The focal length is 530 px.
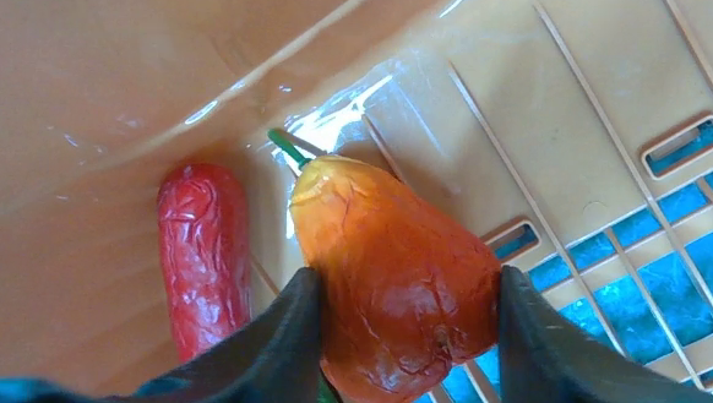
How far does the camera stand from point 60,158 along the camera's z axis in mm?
236

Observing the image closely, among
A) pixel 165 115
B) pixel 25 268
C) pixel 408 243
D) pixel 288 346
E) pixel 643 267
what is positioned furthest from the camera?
pixel 25 268

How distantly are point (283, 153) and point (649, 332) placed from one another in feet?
0.448

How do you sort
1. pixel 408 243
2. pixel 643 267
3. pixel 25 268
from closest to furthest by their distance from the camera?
pixel 408 243 < pixel 643 267 < pixel 25 268

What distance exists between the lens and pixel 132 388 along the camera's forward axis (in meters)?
0.249

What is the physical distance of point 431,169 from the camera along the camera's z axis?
0.173m

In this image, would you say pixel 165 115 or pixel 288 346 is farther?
pixel 165 115

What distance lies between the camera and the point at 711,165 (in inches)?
5.89

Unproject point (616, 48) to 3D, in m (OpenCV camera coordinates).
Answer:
(0.078, -0.046, 0.151)

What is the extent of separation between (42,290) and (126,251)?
0.050 metres

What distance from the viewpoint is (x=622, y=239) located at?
0.527 ft

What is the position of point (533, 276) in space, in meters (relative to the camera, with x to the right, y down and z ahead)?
(0.059, 0.025, 0.171)

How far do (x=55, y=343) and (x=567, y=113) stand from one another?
244 mm

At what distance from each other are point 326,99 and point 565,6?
7.9 centimetres

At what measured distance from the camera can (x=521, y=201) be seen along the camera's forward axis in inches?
6.59

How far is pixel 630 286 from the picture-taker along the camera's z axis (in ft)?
0.533

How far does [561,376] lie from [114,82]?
7.84 inches

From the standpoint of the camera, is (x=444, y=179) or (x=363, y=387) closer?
(x=363, y=387)

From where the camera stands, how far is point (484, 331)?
0.131 metres

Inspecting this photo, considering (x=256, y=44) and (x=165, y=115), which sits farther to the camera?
(x=165, y=115)

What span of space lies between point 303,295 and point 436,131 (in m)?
0.076

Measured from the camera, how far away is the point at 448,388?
0.609 ft

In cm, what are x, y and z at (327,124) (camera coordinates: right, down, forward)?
(-0.9, -2.5, 17.8)
